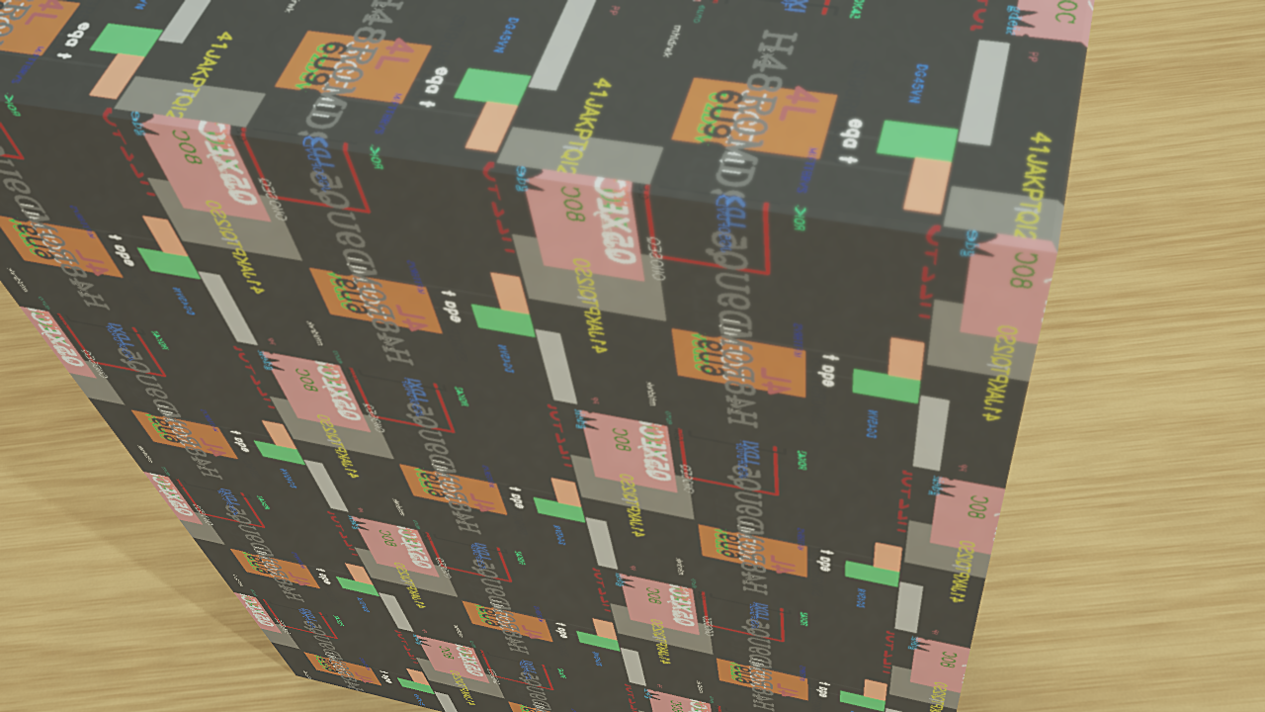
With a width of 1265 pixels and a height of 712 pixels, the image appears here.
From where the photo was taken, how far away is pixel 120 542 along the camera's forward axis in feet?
1.241

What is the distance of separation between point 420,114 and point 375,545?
11.9 centimetres

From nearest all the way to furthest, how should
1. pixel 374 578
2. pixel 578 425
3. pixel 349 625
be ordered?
pixel 578 425 < pixel 374 578 < pixel 349 625

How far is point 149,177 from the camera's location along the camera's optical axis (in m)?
0.186

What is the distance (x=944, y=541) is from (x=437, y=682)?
6.16 inches

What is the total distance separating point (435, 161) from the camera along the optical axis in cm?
16.6

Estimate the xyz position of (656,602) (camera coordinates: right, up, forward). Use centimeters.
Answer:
(0.4, -4.4, 25.1)

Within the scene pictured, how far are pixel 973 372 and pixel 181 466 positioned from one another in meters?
0.158

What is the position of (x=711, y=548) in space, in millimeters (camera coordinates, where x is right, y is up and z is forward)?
(13, -31, 228)

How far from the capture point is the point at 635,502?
0.222 meters

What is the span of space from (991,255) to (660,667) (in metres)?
0.147

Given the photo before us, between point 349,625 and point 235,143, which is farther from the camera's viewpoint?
point 349,625

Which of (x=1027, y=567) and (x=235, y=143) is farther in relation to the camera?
(x=1027, y=567)

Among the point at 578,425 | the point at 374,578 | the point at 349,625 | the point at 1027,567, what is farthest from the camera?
the point at 1027,567

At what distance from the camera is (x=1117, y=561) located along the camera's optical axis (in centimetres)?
34.5

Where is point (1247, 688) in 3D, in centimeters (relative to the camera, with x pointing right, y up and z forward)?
(14.3, -7.7, 32.3)

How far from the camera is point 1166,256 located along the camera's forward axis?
1.305 feet

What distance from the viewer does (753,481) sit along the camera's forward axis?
0.676ft

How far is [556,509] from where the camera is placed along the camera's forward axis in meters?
0.232

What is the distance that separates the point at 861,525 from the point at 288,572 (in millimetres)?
136

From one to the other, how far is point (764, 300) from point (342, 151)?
0.179 ft

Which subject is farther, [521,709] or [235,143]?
[521,709]

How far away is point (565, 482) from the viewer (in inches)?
8.78
